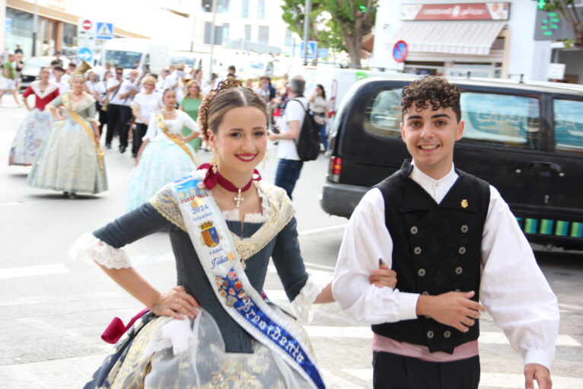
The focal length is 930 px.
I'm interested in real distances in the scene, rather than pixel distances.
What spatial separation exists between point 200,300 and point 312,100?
59.3 ft

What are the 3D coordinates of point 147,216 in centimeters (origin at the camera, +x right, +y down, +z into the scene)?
(-45, 7, 292)

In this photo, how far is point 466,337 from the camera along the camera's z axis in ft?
9.48

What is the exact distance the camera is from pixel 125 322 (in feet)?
21.3

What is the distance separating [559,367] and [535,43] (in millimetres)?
23089

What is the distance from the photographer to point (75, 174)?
42.6 feet

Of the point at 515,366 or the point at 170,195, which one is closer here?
the point at 170,195

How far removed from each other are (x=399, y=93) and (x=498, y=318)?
6.49 meters

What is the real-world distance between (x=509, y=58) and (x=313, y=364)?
88.3ft

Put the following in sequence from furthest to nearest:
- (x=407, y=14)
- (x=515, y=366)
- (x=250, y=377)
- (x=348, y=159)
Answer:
(x=407, y=14), (x=348, y=159), (x=515, y=366), (x=250, y=377)

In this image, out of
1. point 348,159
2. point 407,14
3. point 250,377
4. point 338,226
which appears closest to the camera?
point 250,377

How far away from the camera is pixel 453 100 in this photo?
2934 millimetres

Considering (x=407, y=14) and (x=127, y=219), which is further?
(x=407, y=14)

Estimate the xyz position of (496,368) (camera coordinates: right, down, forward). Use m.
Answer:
(1.26, 1.07, 5.74)

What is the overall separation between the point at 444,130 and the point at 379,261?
18.0 inches

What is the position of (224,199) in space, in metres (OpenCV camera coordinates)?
(-0.22, 0.01, 3.04)

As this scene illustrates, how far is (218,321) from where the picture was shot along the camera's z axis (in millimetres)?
2893

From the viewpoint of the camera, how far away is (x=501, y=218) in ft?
9.54

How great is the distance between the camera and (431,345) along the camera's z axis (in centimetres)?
283

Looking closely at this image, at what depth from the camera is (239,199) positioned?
10.00 ft

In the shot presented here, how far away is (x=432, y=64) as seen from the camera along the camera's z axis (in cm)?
3272

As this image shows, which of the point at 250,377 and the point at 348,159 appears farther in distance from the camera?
the point at 348,159

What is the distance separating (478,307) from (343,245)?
0.46m
